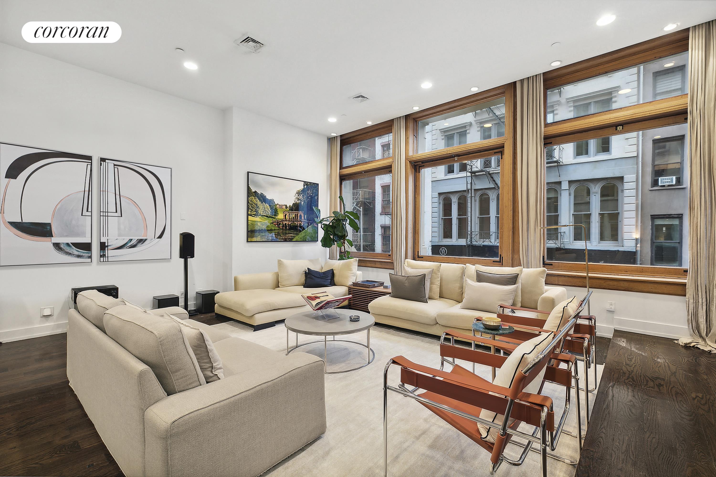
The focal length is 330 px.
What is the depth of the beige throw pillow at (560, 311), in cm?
192.8
